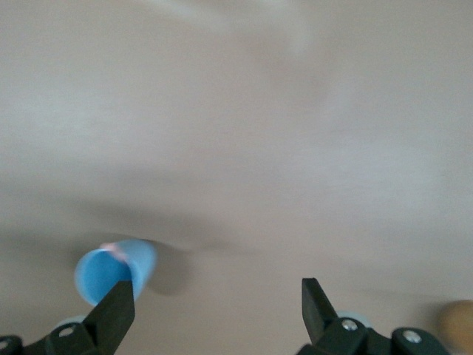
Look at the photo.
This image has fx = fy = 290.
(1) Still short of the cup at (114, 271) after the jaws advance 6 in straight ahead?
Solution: yes
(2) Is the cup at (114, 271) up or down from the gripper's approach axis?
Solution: down
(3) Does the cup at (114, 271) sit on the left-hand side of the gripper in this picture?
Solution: yes
